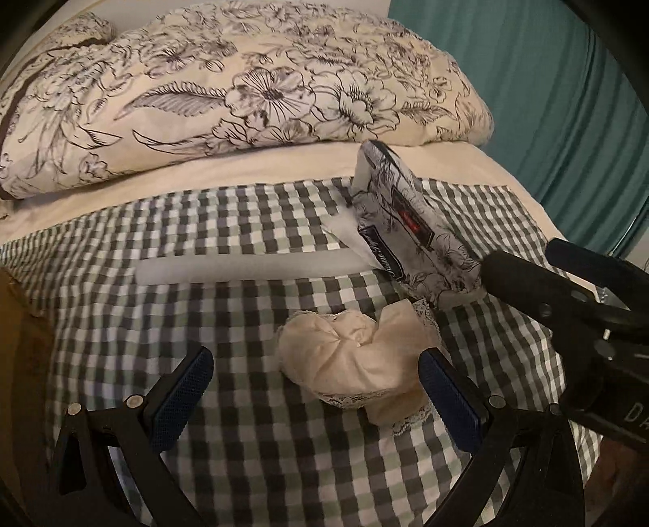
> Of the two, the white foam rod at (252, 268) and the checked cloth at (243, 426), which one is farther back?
white foam rod
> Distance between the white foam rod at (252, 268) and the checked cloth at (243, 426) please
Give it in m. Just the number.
0.106
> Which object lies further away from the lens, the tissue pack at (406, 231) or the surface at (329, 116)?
surface at (329, 116)
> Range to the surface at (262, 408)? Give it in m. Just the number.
0.122
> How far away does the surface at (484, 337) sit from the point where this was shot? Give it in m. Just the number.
0.155
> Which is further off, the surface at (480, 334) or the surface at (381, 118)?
surface at (381, 118)
